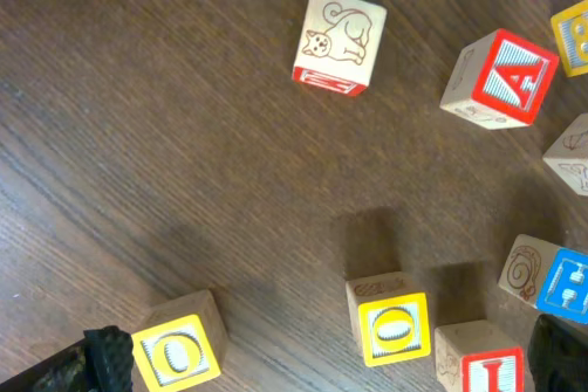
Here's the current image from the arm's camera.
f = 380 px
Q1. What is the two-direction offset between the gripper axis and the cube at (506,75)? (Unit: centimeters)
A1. To line the gripper up with the cube at (506,75) in its own frame, it should move 7.9cm to the right and 5.4cm up.

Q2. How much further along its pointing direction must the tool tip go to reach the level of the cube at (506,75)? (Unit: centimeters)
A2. Moving straight along its axis, the tool tip reaches the level of the cube at (506,75) after 9.6cm.

